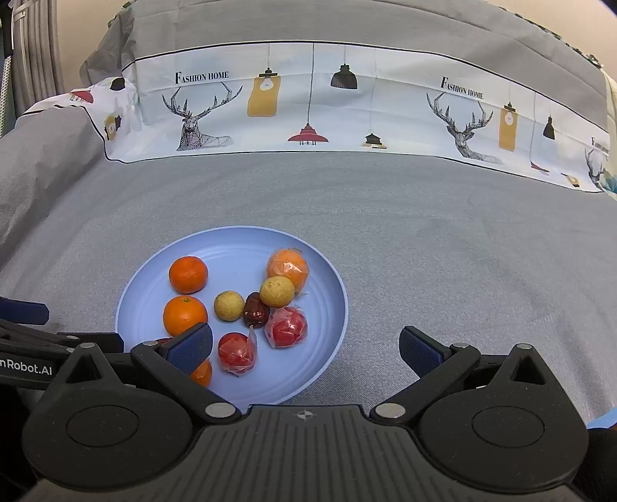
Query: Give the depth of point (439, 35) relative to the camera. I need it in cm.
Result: Approximately 46.3 centimeters.
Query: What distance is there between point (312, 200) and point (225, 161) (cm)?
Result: ~20.2 centimeters
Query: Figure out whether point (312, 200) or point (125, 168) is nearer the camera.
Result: The closer one is point (312, 200).
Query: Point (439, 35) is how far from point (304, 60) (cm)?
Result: It's about 33.0 centimeters.
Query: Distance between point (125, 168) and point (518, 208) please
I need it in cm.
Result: Close to 74.7 centimeters.
